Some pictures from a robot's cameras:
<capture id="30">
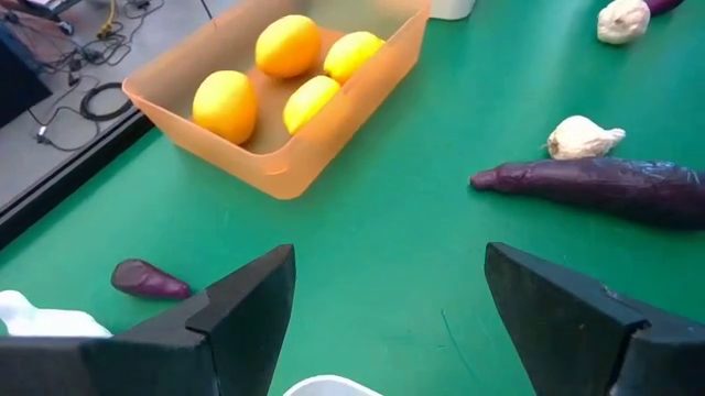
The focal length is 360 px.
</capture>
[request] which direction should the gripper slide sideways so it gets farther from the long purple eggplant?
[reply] left
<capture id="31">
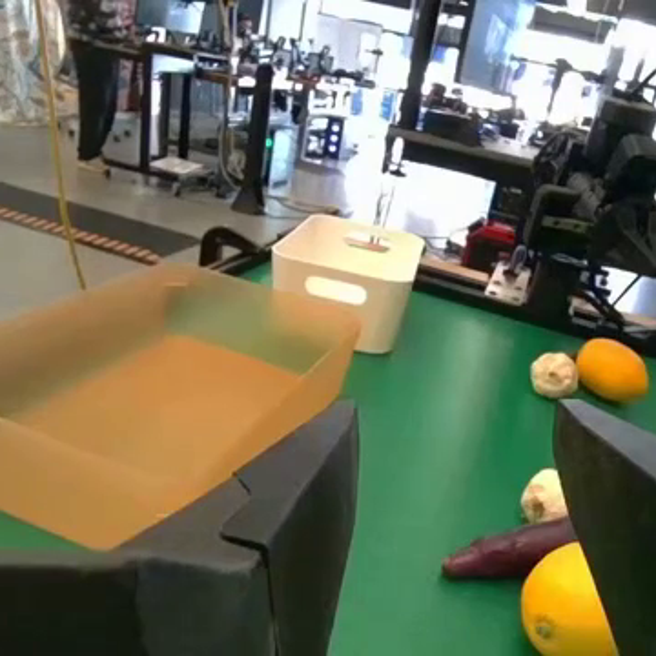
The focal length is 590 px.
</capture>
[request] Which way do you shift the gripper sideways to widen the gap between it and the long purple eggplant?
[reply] left
